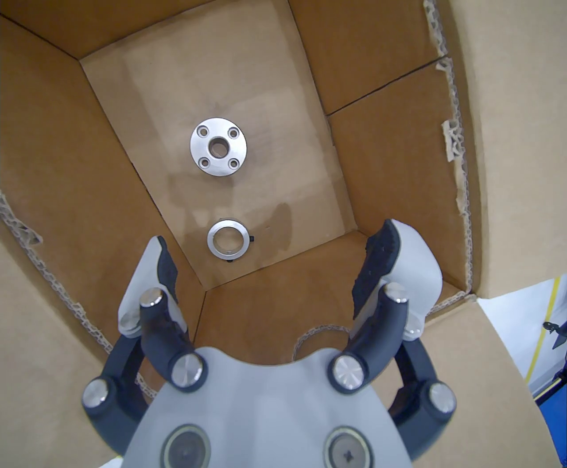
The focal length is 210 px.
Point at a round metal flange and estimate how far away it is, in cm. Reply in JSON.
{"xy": [217, 142], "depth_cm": 21.5}
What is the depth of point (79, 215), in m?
0.14
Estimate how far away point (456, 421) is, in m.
0.11
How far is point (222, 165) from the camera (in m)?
0.21
